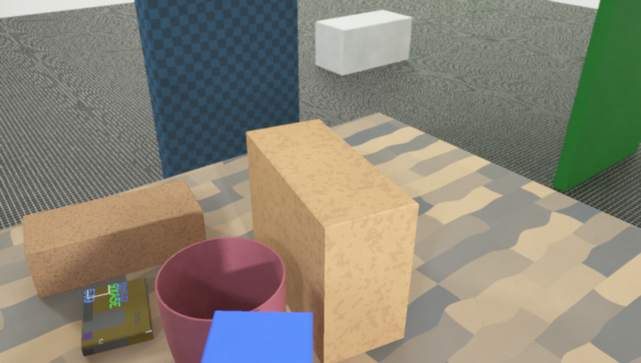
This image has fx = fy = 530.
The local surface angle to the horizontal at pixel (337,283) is 90°.
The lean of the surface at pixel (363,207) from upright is 90°.
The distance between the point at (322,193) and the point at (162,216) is 0.142 m.
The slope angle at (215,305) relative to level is 82°.
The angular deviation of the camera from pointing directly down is 60°.
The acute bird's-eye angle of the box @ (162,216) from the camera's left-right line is 27°.
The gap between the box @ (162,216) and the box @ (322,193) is 0.034 m.
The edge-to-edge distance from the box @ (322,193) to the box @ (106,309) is 0.080 m.
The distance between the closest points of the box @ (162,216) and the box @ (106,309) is 0.014 m.
